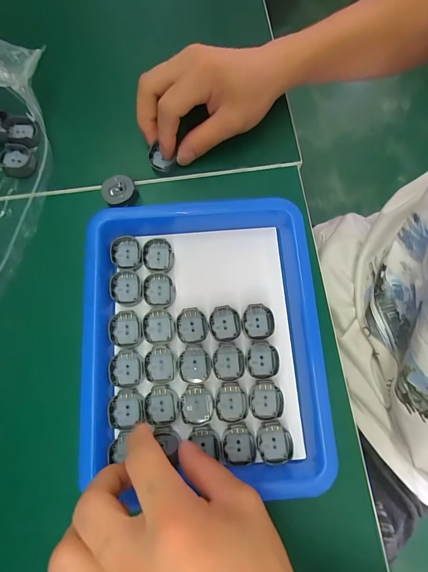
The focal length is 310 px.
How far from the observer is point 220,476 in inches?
6.95

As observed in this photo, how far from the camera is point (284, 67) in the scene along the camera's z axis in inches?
10.28

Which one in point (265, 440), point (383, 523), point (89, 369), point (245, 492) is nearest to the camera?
point (245, 492)

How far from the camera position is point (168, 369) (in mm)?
241

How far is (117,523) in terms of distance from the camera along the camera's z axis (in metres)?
0.149

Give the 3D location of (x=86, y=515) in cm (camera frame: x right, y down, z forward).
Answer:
(-6.2, 11.2, 15.4)

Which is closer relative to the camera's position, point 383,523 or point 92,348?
point 92,348

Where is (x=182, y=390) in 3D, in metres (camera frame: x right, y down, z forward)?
(-0.023, 0.079, 0.238)

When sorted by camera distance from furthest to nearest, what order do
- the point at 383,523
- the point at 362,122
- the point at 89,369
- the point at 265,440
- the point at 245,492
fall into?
the point at 362,122 > the point at 383,523 > the point at 89,369 > the point at 265,440 > the point at 245,492

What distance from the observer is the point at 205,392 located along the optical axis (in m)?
0.238

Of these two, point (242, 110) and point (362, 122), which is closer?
point (242, 110)

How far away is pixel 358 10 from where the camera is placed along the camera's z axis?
29.1 cm

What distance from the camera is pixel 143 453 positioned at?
0.170 metres

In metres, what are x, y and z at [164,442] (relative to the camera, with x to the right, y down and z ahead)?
(-0.034, 0.108, 0.218)

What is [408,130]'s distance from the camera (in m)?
1.152

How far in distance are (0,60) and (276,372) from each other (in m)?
0.350

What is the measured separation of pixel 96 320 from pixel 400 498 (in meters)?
0.343

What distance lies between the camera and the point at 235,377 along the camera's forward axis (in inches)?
9.46

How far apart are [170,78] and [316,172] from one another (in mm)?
977

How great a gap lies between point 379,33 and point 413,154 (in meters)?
1.038

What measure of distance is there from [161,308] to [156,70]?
0.189m

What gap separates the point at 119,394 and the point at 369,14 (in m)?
0.399

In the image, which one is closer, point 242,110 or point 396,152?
point 242,110
